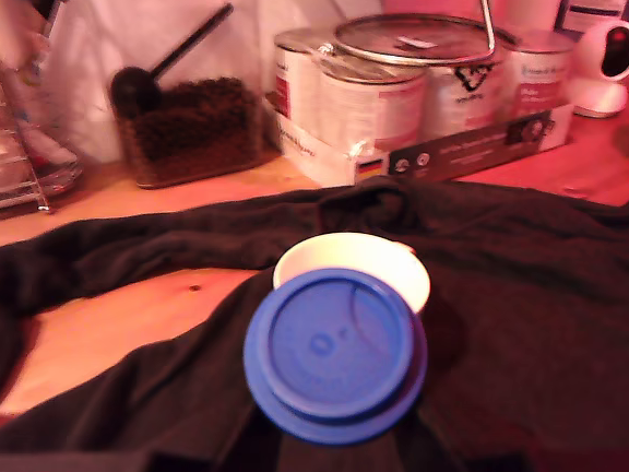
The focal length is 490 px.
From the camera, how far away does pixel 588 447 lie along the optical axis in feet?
0.864

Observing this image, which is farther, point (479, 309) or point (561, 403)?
point (479, 309)

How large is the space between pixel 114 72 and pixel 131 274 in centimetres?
24.3

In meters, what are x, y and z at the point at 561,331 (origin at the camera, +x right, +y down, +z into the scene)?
(0.168, 0.065, 0.336)

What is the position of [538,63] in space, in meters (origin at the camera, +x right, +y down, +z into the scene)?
(0.228, -0.175, 0.508)

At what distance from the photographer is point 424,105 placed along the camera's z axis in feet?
1.543

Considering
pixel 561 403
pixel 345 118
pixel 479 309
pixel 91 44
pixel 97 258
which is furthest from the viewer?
pixel 91 44

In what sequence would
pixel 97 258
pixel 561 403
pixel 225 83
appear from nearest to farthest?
pixel 561 403
pixel 97 258
pixel 225 83

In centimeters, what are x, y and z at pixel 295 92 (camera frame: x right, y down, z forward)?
(-2.0, -14.7, 50.8)

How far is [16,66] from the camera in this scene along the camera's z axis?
400 millimetres

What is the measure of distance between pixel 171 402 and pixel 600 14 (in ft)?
2.350

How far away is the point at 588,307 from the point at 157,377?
0.297 m

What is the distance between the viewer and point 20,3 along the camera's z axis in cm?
38.2

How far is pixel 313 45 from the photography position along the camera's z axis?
1.607 feet

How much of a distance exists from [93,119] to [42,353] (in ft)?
0.951

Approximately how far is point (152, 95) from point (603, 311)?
0.420 m

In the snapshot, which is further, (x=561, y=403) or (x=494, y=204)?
(x=494, y=204)

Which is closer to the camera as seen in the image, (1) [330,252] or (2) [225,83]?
(1) [330,252]

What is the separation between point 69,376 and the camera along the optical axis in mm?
306

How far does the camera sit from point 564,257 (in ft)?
1.207

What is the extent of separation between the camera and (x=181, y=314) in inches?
13.89

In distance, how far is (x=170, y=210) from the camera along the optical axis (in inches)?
18.48

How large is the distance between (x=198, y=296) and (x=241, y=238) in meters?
0.061
